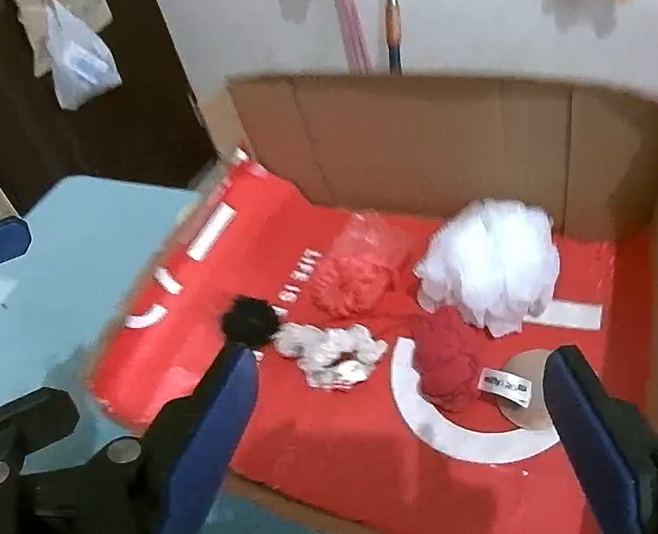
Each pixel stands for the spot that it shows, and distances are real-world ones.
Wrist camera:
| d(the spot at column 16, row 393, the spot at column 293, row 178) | 0.357 m |
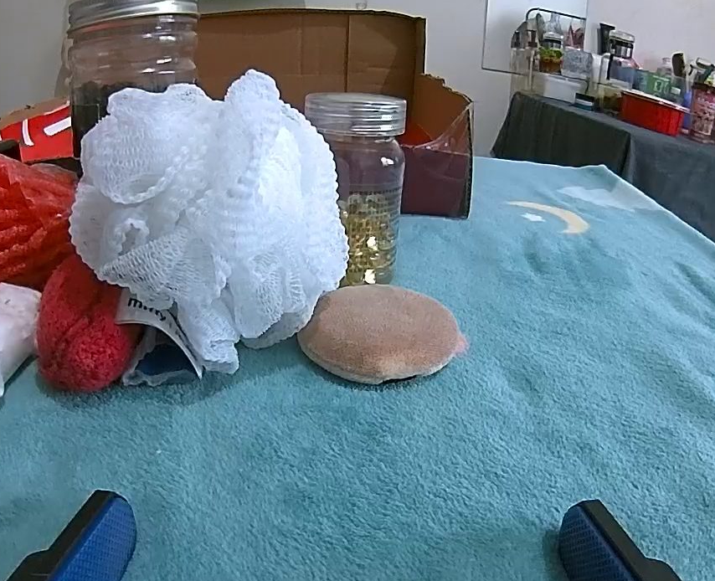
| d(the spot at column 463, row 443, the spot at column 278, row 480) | 0.050 m |
